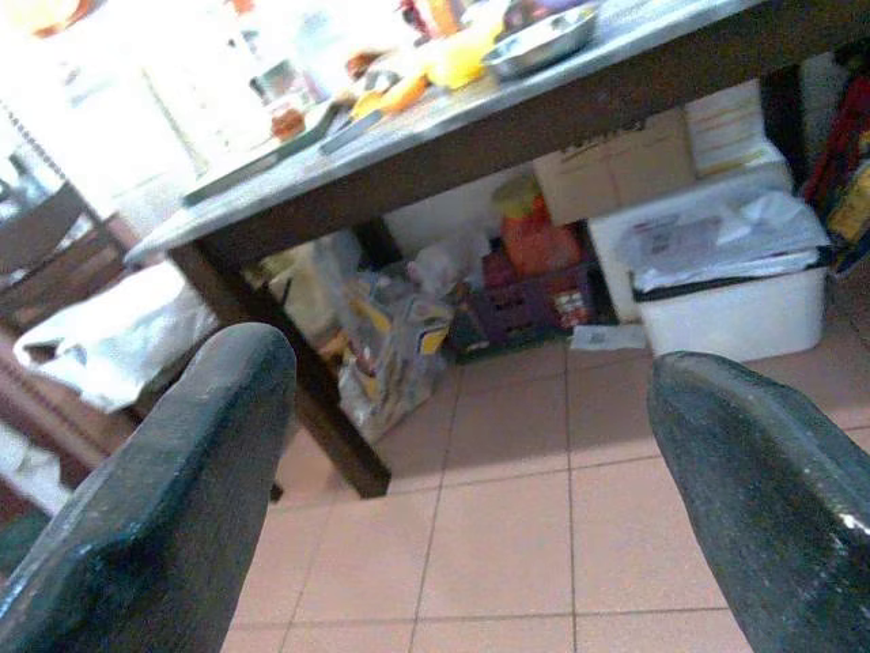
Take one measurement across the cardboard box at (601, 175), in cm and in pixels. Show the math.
Actual size ≈ 28.1 cm
Endpoints: (543, 196), (688, 144)
Apparent size = √((688 - 543)² + (196 - 144)²) = 154 px
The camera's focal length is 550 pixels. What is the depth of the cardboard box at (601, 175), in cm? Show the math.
Distance from the camera = focal length × actual size / apparent size = 550 × 28.1 / 154 = 100.4 cm
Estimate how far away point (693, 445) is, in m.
0.09
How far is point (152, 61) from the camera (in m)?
1.29
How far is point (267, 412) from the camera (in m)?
0.09
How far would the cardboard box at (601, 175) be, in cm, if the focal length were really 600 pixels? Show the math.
Distance from the camera = focal length × actual size / apparent size = 600 × 28.1 / 154 = 109.5 cm
